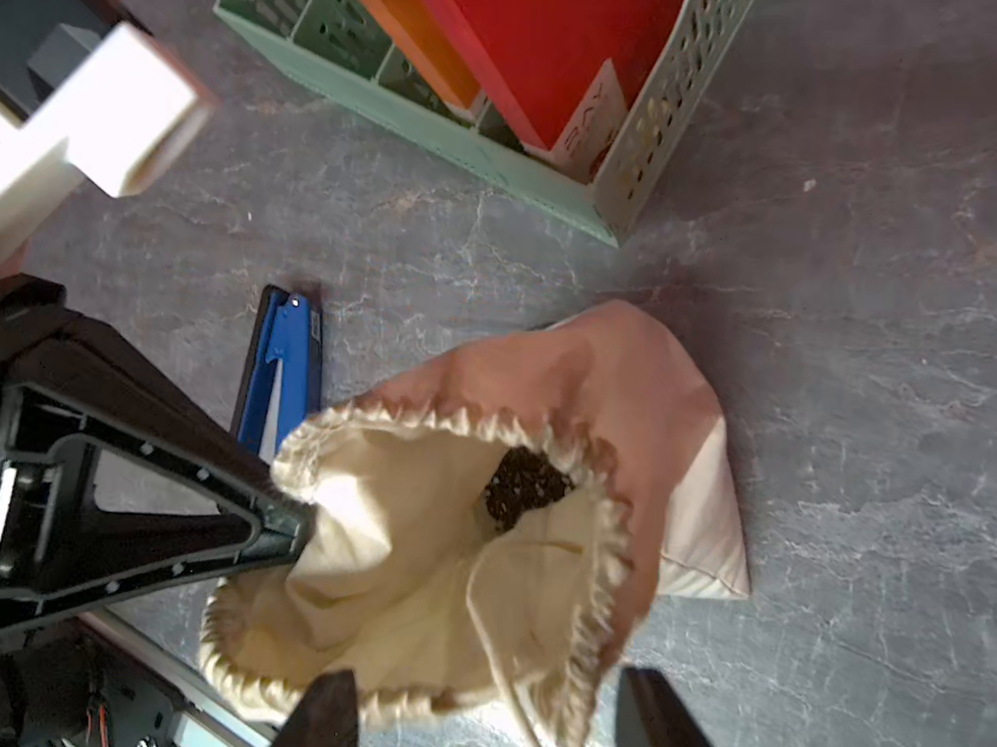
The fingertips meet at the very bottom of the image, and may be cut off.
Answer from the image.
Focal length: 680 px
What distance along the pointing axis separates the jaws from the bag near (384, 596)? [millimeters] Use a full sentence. Projected onto the approach axis, the distance from the fingertips to the bag near (384, 596) comes to 75 mm.
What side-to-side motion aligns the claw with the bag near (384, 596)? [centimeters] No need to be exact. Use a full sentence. Lining my fingers up with the bag near (384, 596) takes a sideways move of 3 cm left.
